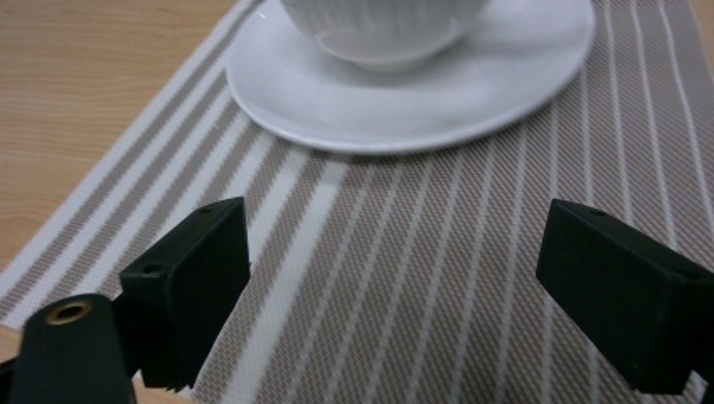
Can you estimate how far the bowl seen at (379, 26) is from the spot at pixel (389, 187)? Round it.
roughly 7 centimetres
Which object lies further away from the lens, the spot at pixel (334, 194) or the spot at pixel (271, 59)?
The spot at pixel (271, 59), I'd say.
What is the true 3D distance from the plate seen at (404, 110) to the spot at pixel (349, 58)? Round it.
It's about 4 centimetres.
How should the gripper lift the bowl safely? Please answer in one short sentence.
Grip it gently by its rim and keep it level as you lift.
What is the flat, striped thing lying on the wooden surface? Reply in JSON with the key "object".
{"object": "placemat"}
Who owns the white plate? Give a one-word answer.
Unknown
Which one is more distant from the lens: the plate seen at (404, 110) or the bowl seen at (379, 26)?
The plate is farther.
